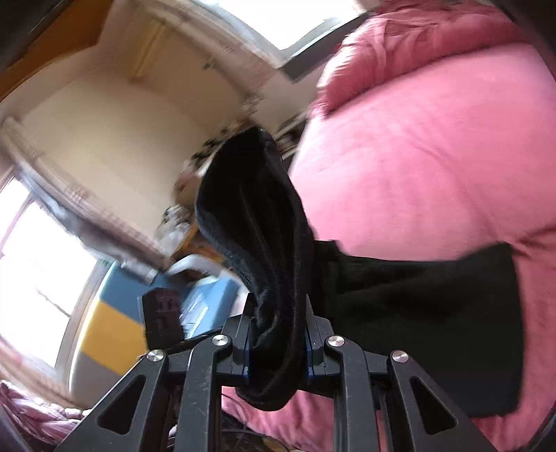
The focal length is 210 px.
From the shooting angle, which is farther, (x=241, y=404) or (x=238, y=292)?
(x=238, y=292)

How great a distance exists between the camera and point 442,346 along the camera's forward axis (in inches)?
6.87

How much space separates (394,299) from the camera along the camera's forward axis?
244mm

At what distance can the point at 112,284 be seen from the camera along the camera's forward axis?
1095mm

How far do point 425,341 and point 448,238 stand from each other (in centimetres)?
15.5

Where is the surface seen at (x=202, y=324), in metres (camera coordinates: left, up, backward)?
(0.370, -0.403, -0.959)

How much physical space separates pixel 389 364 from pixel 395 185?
41.1 centimetres

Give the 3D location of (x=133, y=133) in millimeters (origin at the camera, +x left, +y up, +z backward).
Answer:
(1497, 1144, -1655)

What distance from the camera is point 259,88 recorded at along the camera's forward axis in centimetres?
165.0

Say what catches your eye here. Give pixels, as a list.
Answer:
- pants (264, 250)

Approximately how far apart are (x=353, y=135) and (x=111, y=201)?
1.892m

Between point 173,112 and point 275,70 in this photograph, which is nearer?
point 275,70

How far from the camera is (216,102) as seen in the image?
6.405 feet

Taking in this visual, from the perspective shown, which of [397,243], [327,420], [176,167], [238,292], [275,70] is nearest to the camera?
[327,420]

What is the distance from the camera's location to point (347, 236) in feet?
1.344

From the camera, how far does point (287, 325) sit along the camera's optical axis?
0.089m

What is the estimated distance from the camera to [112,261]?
119.6 centimetres

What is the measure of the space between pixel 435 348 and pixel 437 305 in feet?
0.176
